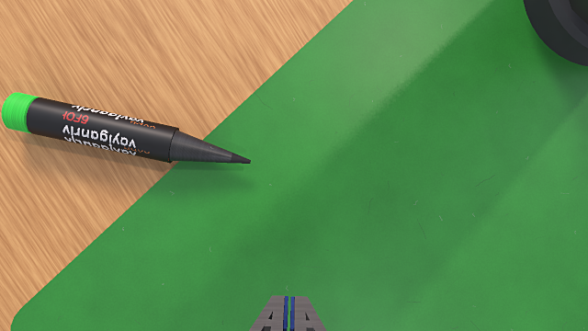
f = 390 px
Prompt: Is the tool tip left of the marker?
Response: No

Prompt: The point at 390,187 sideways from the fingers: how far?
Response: 5.4cm right

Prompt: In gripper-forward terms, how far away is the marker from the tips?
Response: 7.6cm

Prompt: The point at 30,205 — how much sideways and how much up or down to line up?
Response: 13.2cm left and 0.4cm up

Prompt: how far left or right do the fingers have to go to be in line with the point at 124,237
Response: 8.6cm left

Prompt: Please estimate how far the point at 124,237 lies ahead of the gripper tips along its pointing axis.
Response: 8.0cm

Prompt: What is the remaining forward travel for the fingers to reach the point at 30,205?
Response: 8.1cm

